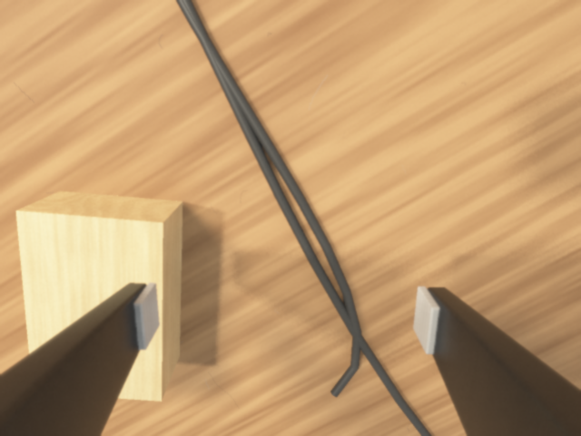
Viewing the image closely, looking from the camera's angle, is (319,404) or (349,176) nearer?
(349,176)

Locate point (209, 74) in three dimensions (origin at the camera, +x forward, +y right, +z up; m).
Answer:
(0.160, -0.030, 0.053)

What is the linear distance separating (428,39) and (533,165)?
65 mm

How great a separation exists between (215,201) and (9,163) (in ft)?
0.266

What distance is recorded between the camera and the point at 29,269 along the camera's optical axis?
149mm

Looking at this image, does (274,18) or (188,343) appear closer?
(274,18)

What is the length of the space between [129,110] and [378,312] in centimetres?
13.1

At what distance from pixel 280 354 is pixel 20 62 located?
0.511ft

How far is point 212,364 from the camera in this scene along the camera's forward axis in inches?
7.67

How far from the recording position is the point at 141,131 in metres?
0.165

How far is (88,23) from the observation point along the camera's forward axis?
0.154 metres

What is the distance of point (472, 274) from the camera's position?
7.23 inches

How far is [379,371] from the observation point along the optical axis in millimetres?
192

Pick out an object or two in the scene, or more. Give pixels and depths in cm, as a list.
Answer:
- block (97, 262): 14.9 cm

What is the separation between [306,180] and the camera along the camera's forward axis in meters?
0.171

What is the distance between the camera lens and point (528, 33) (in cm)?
15.7

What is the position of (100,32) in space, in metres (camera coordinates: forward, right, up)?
(0.155, -0.068, 0.067)
